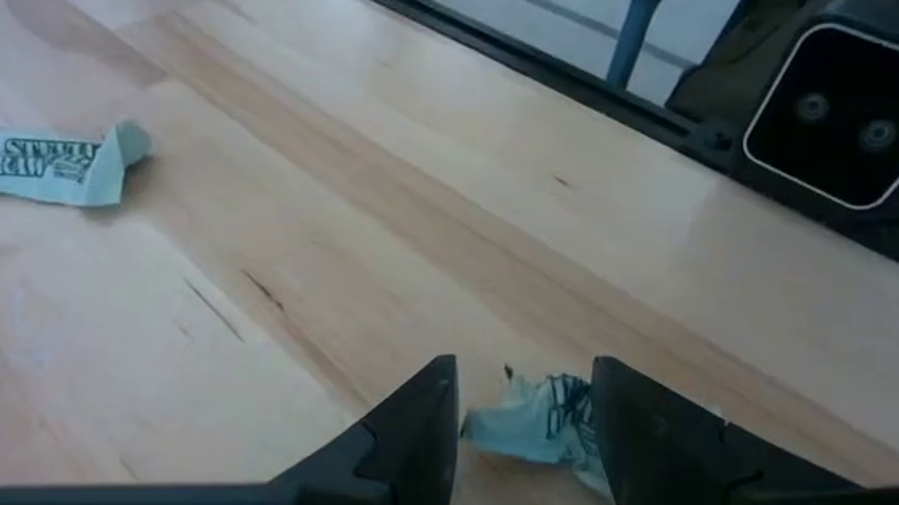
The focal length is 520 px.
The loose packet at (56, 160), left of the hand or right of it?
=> Left.
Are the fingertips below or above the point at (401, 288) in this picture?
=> Below.
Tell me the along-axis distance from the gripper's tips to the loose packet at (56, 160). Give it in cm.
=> 5.9 centimeters.
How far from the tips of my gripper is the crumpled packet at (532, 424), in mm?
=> 11 millimeters.
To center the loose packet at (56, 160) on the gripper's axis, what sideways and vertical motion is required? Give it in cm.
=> 13.7 centimeters to the left / 3.9 centimeters up.
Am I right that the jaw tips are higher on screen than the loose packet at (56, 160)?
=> No.
